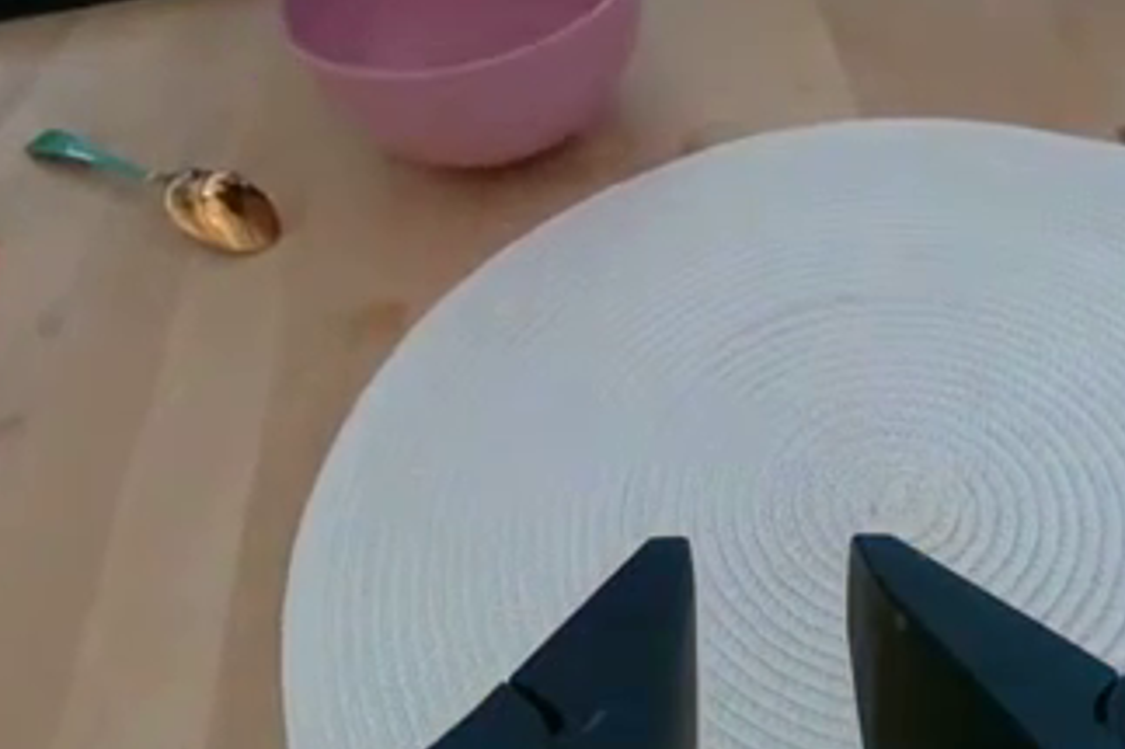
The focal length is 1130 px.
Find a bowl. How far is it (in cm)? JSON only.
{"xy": [433, 15], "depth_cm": 51.1}
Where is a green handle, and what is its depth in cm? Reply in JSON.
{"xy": [57, 144], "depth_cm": 53.1}
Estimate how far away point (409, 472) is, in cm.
37.2
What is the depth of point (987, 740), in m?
0.072
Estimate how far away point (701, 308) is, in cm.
40.5
